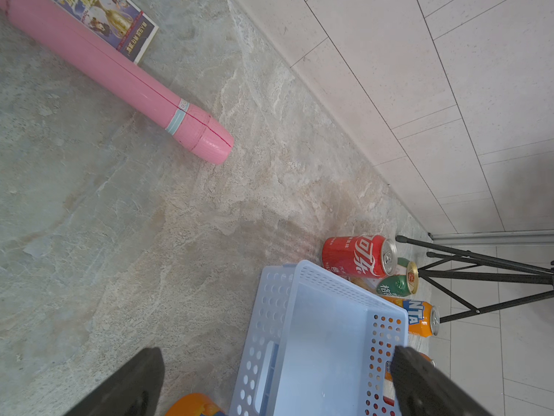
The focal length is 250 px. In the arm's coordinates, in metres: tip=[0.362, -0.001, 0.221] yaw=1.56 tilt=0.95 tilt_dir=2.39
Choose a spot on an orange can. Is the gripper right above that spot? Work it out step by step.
Orange can: at (194, 411)
Where the gripper would land: (134, 299)
Error right in the picture: about 0.055 m
Error up in the picture: about -0.102 m
Picture right, in the arm's axes = (cos(yaw), sin(yaw)) = (cos(1.56), sin(1.56)) = (0.011, 1.000)
Picture up, in the arm's axes = (-sin(yaw), cos(yaw)) = (-1.000, 0.011)
Move = error right * picture right + error up * picture up = 0.055 * (0.011, 1.000) + (-0.102) * (-1.000, 0.011) = (0.103, 0.054) m
New position = tip + move = (0.362, -0.001) + (0.103, 0.054) = (0.465, 0.053) m
Distance to move = sqrt(0.103^2 + 0.054^2) = 0.116 m
Lined up (within 0.02 m)? 0.116 >= 0.02, so no
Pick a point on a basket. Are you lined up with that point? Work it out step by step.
Basket: at (327, 332)
Where the gripper would land: (134, 299)
Error right in the picture: about 0.301 m
Error up in the picture: about -0.080 m
Picture right, in the arm's axes = (cos(yaw), sin(yaw)) = (cos(1.56), sin(1.56)) = (0.011, 1.000)
Picture up, in the arm's axes = (-sin(yaw), cos(yaw)) = (-1.000, 0.011)
Move = error right * picture right + error up * picture up = 0.301 * (0.011, 1.000) + (-0.080) * (-1.000, 0.011) = (0.083, 0.300) m
New position = tip + move = (0.362, -0.001) + (0.083, 0.300) = (0.445, 0.299) m
Distance to move = sqrt(0.083^2 + 0.300^2) = 0.311 m
Lined up (within 0.02 m)? 0.311 >= 0.02, so no
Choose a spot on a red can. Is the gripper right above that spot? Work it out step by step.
Red can: at (364, 256)
Where the gripper would land: (134, 299)
Error right in the picture: about 0.284 m
Error up in the picture: about 0.038 m
Picture right, in the arm's axes = (cos(yaw), sin(yaw)) = (cos(1.56), sin(1.56)) = (0.011, 1.000)
Picture up, in the arm's axes = (-sin(yaw), cos(yaw)) = (-1.000, 0.011)
Move = error right * picture right + error up * picture up = 0.284 * (0.011, 1.000) + 0.038 * (-1.000, 0.011) = (-0.035, 0.284) m
New position = tip + move = (0.362, -0.001) + (-0.035, 0.284) = (0.327, 0.283) m
Distance to move = sqrt((-0.035)^2 + 0.284^2) = 0.286 m
Lined up (within 0.02 m)? 0.286 >= 0.02, so no
